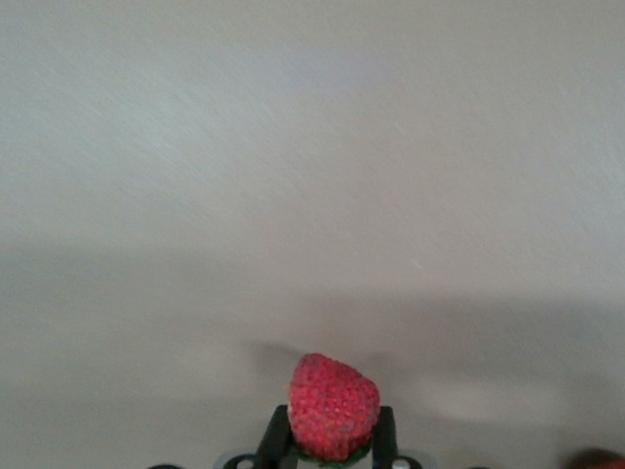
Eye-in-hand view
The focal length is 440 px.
Side to side, the width of the red strawberry at (333,408) is about 1.1in.
From the viewpoint of this photo, the red strawberry at (333,408) is 5.5in away.
